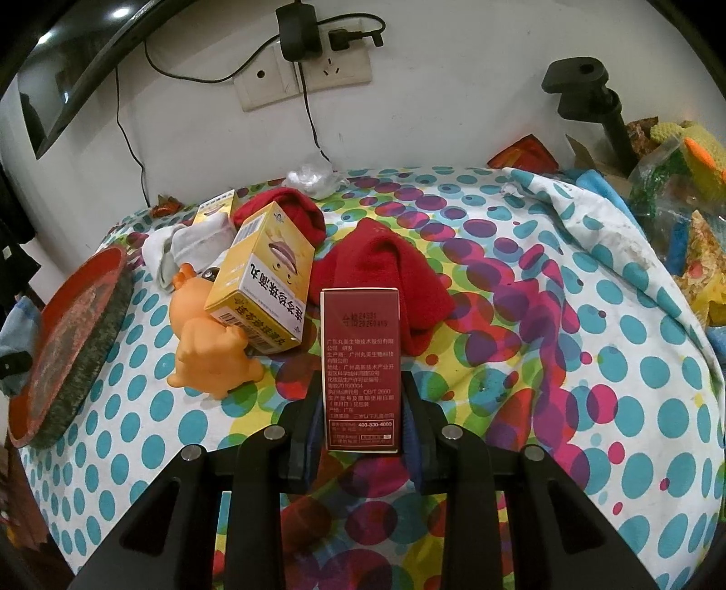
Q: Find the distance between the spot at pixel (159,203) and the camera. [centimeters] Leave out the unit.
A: 40
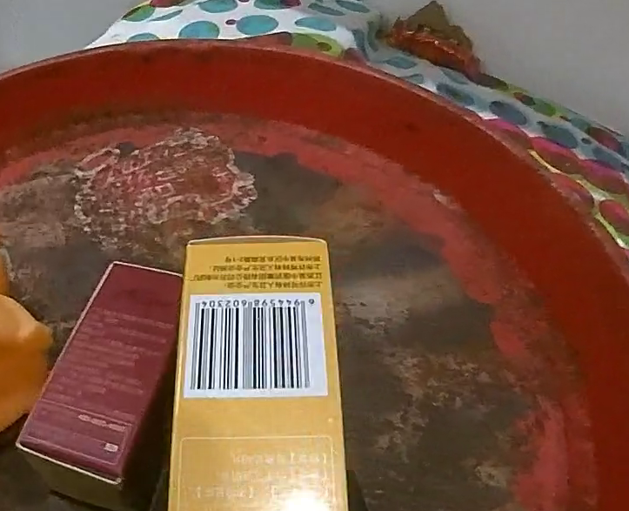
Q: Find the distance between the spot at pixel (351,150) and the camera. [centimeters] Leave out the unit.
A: 25
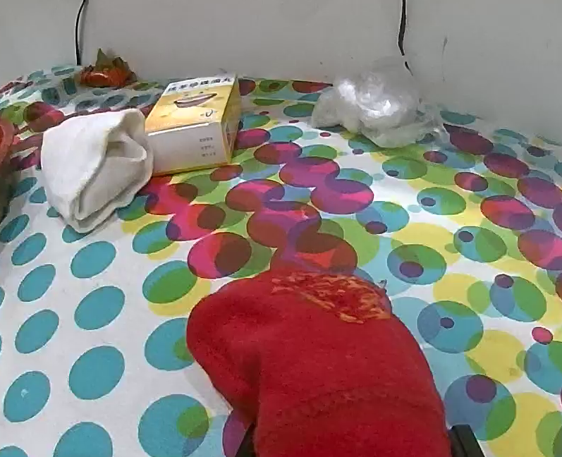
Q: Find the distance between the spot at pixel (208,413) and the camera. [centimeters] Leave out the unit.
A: 13
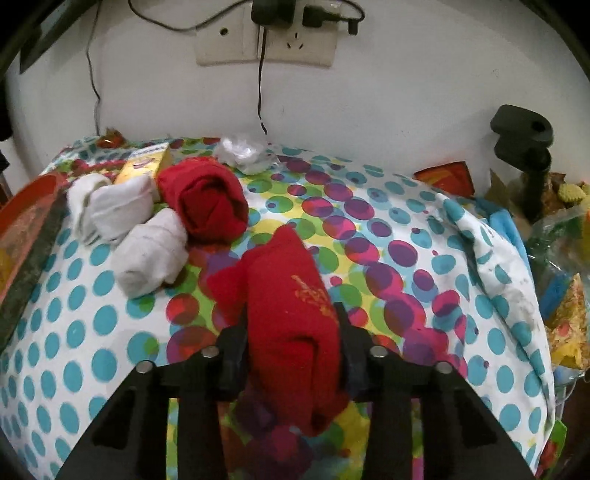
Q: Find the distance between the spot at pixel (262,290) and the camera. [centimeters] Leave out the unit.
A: 9
